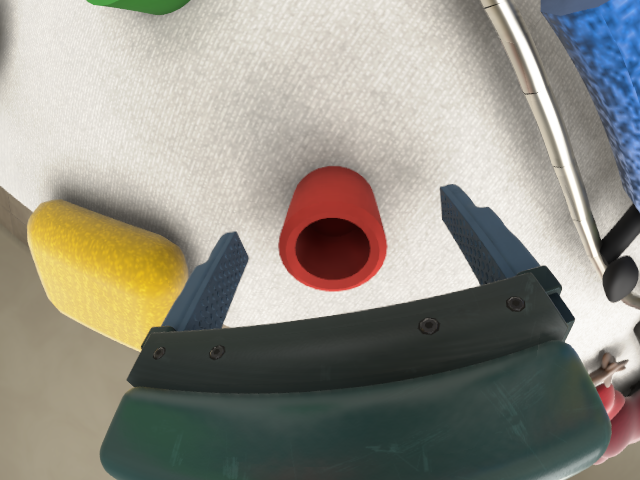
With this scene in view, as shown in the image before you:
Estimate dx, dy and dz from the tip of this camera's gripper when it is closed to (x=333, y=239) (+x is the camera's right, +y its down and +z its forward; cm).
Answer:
(-0.1, 0.8, 2.7)

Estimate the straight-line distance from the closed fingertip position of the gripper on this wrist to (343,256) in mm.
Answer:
20

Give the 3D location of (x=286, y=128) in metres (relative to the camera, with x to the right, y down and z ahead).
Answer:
(-0.019, -0.063, 0.154)

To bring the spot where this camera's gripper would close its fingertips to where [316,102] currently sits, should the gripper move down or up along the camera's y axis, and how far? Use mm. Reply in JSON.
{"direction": "up", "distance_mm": 67}

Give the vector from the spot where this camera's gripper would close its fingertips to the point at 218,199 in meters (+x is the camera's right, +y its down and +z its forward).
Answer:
(-0.076, -0.018, 0.028)

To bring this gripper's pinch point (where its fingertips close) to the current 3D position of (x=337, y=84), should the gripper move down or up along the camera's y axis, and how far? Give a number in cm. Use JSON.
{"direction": "up", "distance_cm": 7.5}

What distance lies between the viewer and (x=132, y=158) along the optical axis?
165 millimetres

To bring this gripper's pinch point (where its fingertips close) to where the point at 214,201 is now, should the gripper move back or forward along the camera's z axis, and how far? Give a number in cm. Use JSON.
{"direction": "forward", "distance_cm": 2.9}

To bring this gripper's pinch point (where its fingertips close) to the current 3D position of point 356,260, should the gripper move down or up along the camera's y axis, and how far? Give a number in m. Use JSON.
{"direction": "down", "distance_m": 0.019}

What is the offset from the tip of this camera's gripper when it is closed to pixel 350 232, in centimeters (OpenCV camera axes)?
(0.9, 0.4, 2.7)

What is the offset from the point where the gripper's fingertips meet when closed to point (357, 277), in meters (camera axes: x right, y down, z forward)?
(0.009, 0.027, -0.009)

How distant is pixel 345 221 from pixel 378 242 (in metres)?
0.049

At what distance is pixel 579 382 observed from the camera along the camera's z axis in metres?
0.032

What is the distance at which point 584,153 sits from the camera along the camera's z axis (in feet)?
0.465

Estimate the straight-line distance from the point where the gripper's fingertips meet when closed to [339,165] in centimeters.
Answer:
3.8

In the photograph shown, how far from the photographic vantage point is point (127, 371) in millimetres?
1182

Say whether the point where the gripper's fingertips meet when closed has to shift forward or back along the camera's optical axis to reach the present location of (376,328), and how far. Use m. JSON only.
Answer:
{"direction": "back", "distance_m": 0.092}

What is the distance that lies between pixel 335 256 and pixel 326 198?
4.7cm

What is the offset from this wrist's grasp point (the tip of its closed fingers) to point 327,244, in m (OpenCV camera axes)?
(-0.005, 0.011, 0.022)

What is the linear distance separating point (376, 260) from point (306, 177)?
0.064m
